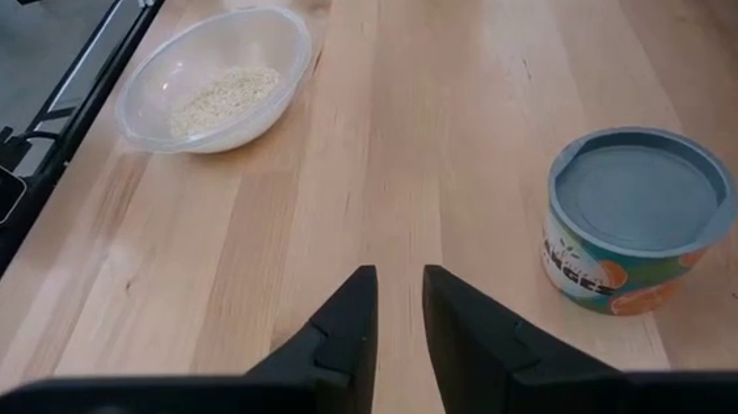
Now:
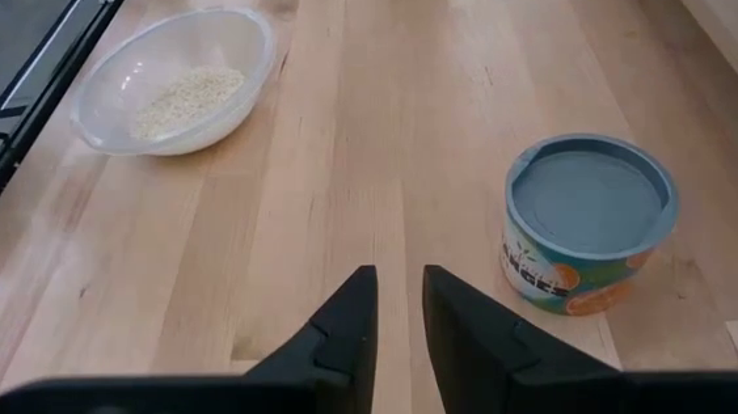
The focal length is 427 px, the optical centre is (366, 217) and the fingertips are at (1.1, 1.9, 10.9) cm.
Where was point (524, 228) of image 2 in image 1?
[568, 225]
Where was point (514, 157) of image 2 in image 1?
[557, 152]
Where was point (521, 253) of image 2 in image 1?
[563, 250]
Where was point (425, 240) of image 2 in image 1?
[461, 237]
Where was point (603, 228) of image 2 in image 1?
[654, 224]
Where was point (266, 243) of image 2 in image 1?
[303, 238]
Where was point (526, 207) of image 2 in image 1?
[570, 203]
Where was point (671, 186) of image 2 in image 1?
[729, 181]
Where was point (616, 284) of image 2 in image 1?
[667, 283]
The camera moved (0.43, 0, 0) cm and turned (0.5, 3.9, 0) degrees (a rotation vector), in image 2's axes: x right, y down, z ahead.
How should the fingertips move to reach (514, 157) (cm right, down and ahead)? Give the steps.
Same point in image 1: (557, 152)
Lens distortion: small
Corrected for the turn = (557, 152) rotated by (-0.5, -3.9, 0) degrees = (523, 158)
Disparity in x = 523 - 514 = 9 px, too small to triangulate
Depth by eye ≈ 26.2 cm
Right of the camera = (x - centre x) * depth / focal length = (514 - 366) * 26.2 / 427 = 9.1 cm
Down from the camera = (y - centre y) * depth / focal length = (157 - 217) * 26.2 / 427 = -3.7 cm
Offset = (right, down, depth) - fingertips = (9.1, -3.7, 26.2) - (1.1, 1.9, 10.9) = (8.0, -5.6, 15.3) cm
Would the fingertips close on that exact spot? no
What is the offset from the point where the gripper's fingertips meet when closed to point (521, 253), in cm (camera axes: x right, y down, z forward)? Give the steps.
Same point in image 1: (563, 250)
Lens distortion: small
Corrected for the turn = (563, 250) rotated by (-0.5, -3.9, 0) degrees = (529, 253)
Disparity in x = 529 - 521 = 8 px, too small to triangulate
Depth by eye ≈ 18.7 cm
Right of the camera = (x - centre x) * depth / focal length = (521 - 366) * 18.7 / 427 = 6.8 cm
Down from the camera = (y - centre y) * depth / focal length = (253 - 217) * 18.7 / 427 = 1.6 cm
Offset = (right, down, depth) - fingertips = (6.8, 1.6, 18.7) - (1.1, 1.9, 10.9) = (5.7, -0.3, 7.8) cm
Would the fingertips close on that exact spot? no
